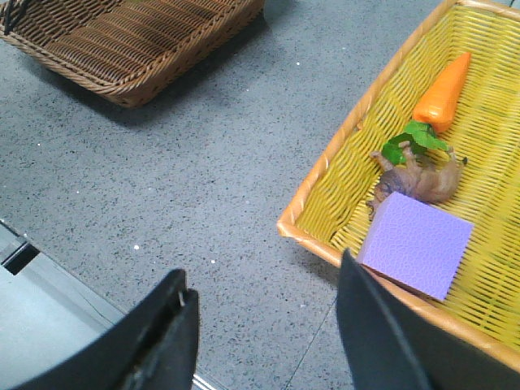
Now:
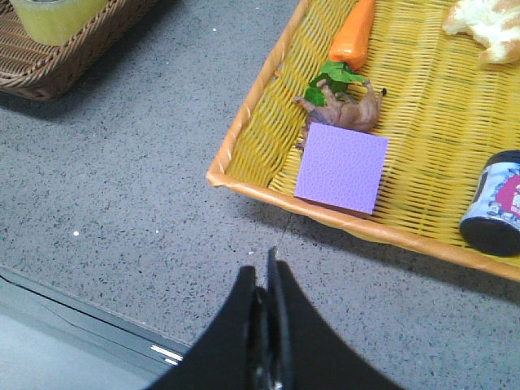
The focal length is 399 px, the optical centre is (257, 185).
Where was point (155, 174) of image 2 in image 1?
[220, 202]
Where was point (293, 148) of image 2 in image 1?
[362, 203]
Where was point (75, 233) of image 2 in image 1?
[136, 247]
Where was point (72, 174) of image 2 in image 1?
[142, 186]
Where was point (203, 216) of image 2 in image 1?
[260, 256]
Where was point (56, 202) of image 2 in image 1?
[122, 212]
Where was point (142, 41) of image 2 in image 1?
[226, 63]
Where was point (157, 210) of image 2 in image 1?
[216, 240]
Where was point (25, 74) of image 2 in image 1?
[118, 84]
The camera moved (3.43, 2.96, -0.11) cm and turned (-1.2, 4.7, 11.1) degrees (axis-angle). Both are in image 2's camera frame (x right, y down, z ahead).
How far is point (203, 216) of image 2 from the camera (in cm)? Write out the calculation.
In image 1: (260, 256)
Lens distortion: small
With the camera's turn undone = (260, 256) rotated by (1.2, -4.7, -11.1) degrees = (240, 249)
Parallax in x = 240 − 203 = 37 px
Pixels from centre = 240 − 257 = -17 px
Depth = (focal length × move right − pixels from centre × move ahead) ÷ parallax = (399 × 3.43 − (-17) × (-0.11)) ÷ 37 = (1368.57 − 1.87) ÷ 37 = 1366.7 ÷ 37 = 36.9 cm
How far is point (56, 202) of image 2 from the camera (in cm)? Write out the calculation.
In image 1: (122, 212)
Lens distortion: small
With the camera's turn undone = (122, 212) rotated by (1.2, -4.7, -11.1) degrees = (92, 234)
Parallax in x = 92 − 56 = 36 px
Pixels from centre = 92 − 257 = -165 px
Depth = (focal length × move right − pixels from centre × move ahead) ÷ parallax = (399 × 3.43 − (-165) × (-0.11)) ÷ 36 = (1368.57 − 18.15) ÷ 36 = 1350.42 ÷ 36 = 37.5 cm
